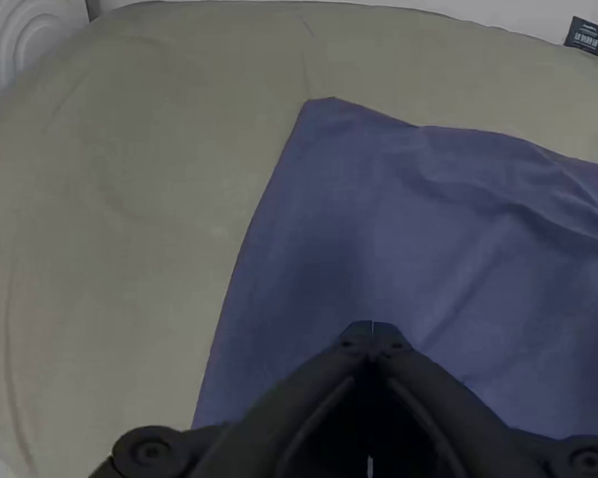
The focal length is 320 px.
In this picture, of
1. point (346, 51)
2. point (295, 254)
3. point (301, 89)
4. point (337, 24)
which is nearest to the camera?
point (295, 254)

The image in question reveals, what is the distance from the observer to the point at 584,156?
30.3cm

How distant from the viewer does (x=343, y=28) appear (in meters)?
0.580

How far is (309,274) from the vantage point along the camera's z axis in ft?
0.773

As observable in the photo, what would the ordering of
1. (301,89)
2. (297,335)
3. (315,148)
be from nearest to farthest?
(297,335) → (315,148) → (301,89)

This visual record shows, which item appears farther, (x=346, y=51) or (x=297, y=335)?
(x=346, y=51)

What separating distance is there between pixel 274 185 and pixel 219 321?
0.129m

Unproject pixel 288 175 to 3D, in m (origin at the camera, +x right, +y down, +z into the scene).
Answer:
(-0.011, -0.058, 0.291)

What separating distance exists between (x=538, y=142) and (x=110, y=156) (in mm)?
545

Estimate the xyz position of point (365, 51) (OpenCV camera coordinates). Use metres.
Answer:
(0.107, -0.334, 0.491)

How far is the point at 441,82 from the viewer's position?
41.9 cm

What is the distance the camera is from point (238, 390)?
0.193 metres

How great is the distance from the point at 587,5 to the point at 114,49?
1.449 metres

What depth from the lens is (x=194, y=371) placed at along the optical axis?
20.5 cm

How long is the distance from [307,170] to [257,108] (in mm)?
139

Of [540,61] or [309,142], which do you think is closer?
[309,142]

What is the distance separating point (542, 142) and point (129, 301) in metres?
0.499

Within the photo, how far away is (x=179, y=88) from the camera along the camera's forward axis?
16.36 inches

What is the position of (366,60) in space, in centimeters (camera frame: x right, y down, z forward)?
(10.3, -29.7, 46.4)

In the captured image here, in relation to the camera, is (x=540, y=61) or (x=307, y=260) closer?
(x=307, y=260)

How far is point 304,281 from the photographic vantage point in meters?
0.233

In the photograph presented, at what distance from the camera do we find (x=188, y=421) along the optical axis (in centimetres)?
18.5

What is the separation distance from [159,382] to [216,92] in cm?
35.5
